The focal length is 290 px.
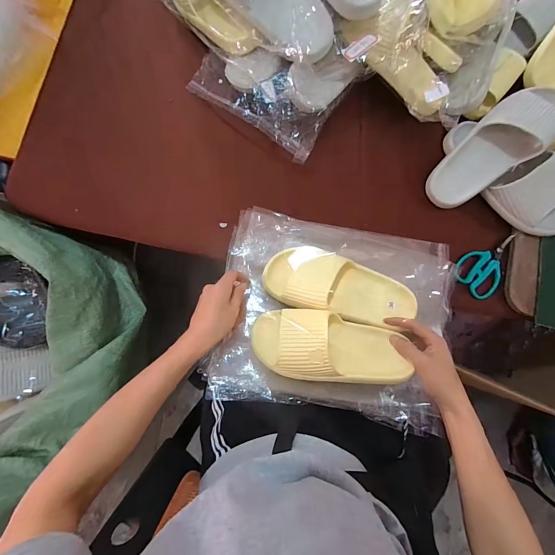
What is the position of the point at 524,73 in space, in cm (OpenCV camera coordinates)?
(49.1, -40.8, 57.0)

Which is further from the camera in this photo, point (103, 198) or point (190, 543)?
point (103, 198)

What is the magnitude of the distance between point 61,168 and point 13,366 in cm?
37.3

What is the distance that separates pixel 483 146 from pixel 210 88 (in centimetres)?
50.8

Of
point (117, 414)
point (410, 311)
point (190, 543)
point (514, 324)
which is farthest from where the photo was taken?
point (514, 324)

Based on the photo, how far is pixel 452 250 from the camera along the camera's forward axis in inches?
24.74

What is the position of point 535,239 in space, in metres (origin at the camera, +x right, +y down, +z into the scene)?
(0.498, -0.073, 0.556)

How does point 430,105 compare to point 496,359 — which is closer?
point 430,105

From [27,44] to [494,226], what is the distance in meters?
0.971

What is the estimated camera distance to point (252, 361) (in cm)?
45.6

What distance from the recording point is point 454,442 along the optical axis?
397mm

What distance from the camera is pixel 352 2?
17.75 inches

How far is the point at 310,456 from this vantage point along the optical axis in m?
0.354

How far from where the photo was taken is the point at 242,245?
0.508m

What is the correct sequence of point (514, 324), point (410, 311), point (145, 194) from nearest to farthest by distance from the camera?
point (410, 311)
point (145, 194)
point (514, 324)

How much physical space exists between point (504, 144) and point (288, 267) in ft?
1.641

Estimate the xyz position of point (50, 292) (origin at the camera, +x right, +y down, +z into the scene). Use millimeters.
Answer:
(-361, 24, 466)

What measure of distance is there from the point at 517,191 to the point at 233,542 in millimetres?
682

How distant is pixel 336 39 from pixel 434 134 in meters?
0.269

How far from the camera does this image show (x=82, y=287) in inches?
19.85

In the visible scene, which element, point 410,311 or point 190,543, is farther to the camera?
point 410,311

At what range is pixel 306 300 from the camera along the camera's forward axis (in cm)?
45.3

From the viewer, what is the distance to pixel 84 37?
0.546 meters
